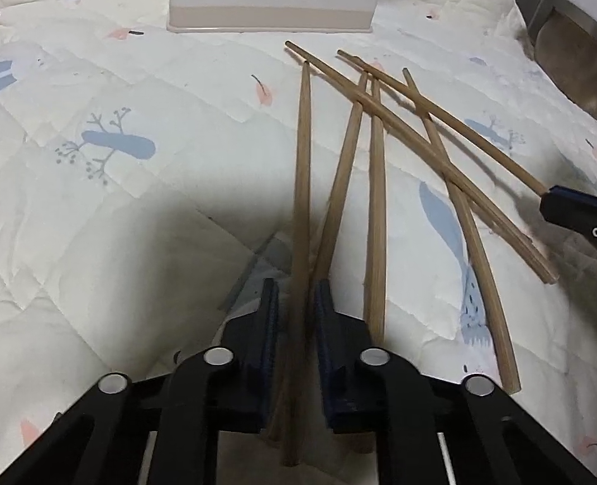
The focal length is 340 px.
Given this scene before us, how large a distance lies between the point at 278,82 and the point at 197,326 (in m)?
0.164

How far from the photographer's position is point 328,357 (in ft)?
0.280

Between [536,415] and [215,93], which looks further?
[215,93]

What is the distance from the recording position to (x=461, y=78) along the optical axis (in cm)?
26.8

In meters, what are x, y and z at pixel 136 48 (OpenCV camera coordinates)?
(-0.124, -0.142, 0.209)

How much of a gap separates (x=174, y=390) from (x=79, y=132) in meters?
0.164

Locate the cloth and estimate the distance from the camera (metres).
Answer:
[70,205], 0.137 metres

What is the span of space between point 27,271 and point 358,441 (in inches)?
5.98

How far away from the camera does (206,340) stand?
4.82 inches

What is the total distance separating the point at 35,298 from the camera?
0.112 m

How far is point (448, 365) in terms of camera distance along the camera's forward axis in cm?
13.1

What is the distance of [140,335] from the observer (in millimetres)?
117

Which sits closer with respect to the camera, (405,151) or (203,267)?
(203,267)

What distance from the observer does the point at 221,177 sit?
162 mm

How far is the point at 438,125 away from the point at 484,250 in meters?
0.100

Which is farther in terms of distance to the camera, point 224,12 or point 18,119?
point 224,12

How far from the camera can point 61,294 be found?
0.117 metres

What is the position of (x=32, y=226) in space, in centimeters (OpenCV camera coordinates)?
(-12.6, -0.3, 12.7)
